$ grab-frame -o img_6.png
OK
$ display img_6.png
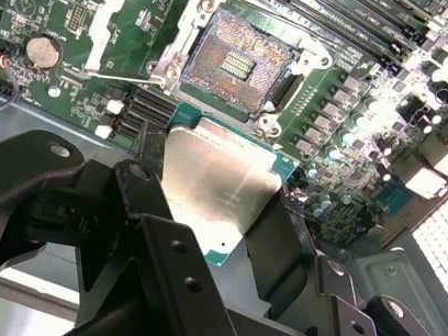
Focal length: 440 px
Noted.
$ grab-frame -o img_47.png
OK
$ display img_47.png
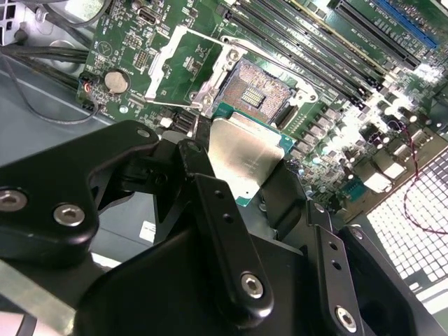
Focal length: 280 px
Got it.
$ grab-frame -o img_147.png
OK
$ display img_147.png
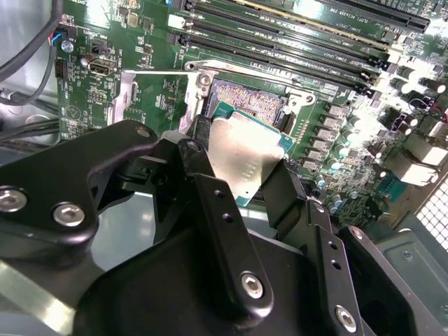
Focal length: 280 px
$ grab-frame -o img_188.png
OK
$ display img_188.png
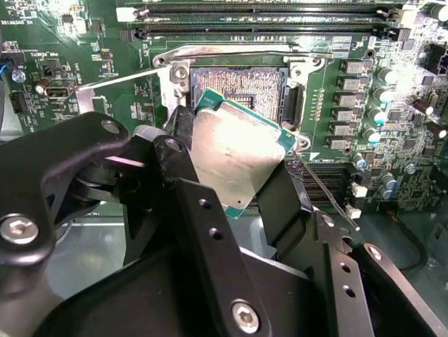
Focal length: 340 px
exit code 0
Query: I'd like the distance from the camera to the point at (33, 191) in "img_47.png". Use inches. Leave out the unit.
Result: 2.4
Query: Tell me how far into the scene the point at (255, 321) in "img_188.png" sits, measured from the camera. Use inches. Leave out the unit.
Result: 2.5
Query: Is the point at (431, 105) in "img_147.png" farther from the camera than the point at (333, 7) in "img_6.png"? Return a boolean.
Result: False
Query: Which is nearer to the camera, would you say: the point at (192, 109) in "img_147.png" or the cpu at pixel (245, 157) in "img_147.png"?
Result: cpu at pixel (245, 157) in "img_147.png"
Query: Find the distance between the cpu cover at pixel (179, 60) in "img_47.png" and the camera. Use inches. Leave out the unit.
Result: 9.4
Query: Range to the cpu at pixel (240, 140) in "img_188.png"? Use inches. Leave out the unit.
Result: 5.7
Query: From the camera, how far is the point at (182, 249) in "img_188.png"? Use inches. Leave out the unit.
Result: 3.1
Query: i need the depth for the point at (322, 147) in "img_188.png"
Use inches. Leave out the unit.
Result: 9.5
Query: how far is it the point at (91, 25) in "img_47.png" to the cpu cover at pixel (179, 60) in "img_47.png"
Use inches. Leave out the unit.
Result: 3.2
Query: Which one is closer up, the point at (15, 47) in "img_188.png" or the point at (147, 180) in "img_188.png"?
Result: point at (147, 180) in "img_188.png"
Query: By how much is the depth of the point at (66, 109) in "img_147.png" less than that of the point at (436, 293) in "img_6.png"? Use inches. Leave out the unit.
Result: 2.3
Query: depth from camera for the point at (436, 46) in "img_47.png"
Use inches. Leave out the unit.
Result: 8.8
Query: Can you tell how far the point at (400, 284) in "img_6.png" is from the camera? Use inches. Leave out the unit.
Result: 11.4
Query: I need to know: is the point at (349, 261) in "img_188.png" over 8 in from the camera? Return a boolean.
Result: False
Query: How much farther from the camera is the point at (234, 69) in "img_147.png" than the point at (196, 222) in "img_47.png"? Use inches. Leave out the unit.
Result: 4.7
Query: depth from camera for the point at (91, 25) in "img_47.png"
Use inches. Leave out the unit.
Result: 9.3
